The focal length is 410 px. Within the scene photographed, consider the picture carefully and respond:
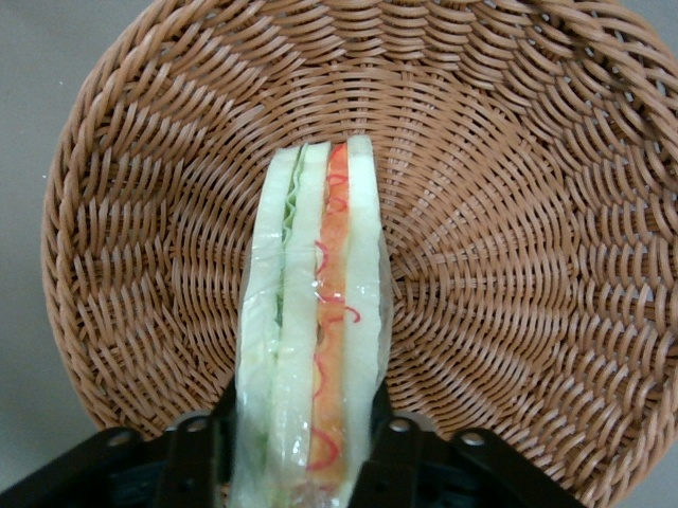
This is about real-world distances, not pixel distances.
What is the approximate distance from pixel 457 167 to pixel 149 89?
144mm

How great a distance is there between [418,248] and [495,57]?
0.092 meters

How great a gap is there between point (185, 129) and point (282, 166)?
59mm

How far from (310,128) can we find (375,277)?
0.097 meters

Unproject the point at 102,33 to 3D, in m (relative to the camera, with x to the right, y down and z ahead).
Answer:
(-0.126, -0.119, 0.214)

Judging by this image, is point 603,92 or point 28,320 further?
point 28,320

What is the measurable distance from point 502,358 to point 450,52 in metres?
0.155

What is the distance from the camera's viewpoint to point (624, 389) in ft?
0.610

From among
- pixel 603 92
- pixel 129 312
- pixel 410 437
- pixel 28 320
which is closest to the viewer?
pixel 410 437

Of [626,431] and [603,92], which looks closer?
[603,92]

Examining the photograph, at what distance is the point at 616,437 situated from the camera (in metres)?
0.184

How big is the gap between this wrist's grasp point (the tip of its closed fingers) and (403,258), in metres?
0.085

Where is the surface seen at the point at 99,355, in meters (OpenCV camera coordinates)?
(-0.120, 0.047, 0.202)

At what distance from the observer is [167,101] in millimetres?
182

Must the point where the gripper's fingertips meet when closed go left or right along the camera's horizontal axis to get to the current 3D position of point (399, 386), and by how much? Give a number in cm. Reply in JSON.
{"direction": "right", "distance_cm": 4.5}

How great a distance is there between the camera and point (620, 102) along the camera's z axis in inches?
6.13

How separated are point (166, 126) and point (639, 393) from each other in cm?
24.5

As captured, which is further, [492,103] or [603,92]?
[492,103]

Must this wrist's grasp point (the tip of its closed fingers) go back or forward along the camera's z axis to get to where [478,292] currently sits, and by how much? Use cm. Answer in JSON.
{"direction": "forward", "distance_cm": 4.8}

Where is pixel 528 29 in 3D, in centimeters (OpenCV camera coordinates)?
(7.2, -8.9, 15.7)

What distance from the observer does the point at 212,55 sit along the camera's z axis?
0.177m

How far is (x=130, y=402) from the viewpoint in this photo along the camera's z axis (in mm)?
210

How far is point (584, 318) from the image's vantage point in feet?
0.682

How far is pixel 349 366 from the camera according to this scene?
0.132 m

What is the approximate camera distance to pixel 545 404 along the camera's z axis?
0.216m

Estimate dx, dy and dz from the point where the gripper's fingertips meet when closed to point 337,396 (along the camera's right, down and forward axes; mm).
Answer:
(11, -10, -35)

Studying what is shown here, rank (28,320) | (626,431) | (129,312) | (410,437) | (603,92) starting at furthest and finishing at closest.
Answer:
(28,320), (129,312), (626,431), (603,92), (410,437)
